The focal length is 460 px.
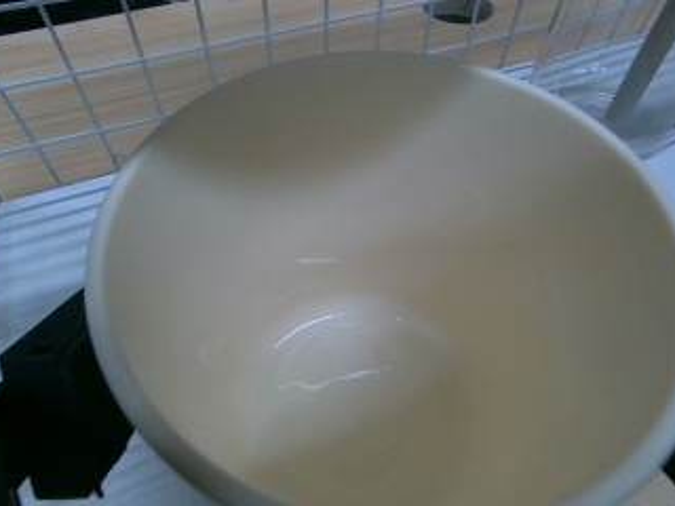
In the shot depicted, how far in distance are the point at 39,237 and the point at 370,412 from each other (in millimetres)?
150

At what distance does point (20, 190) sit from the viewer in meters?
0.212

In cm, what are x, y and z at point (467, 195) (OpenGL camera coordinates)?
(2.8, 1.3, -10.0)

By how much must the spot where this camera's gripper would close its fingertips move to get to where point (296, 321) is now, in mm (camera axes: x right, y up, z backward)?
(-16, -10, -6)

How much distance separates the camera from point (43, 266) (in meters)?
0.168

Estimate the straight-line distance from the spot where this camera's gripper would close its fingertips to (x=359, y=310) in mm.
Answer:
12

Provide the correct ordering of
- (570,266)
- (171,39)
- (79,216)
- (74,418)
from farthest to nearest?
(171,39)
(79,216)
(570,266)
(74,418)

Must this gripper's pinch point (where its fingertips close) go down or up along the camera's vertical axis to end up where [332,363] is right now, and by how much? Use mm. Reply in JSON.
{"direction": "down", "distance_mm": 20}

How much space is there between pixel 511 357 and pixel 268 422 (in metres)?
0.055

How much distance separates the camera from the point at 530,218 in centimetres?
9.5

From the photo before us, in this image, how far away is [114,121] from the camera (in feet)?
0.789

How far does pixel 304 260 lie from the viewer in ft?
0.369

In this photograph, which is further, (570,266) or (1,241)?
(1,241)

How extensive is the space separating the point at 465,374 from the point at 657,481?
3.30 inches

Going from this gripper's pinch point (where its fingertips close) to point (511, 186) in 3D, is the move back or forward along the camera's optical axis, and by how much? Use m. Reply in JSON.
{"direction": "back", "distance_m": 0.018}

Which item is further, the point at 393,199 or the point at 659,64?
the point at 659,64

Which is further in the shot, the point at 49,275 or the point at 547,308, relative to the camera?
the point at 49,275

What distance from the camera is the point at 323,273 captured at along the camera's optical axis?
0.118 m

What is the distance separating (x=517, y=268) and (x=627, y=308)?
0.079 ft

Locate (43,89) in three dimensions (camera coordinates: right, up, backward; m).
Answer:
(-0.171, 0.095, -0.258)

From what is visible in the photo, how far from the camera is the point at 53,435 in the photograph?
0.066m

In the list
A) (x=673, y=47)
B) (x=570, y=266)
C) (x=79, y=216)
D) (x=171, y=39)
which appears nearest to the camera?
(x=570, y=266)

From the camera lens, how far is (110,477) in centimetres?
12.6

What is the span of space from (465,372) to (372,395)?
0.022 meters

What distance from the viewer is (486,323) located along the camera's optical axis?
10.3 centimetres

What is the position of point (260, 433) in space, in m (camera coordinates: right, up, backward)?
(-0.017, -0.040, -0.102)

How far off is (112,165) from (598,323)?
0.712 ft
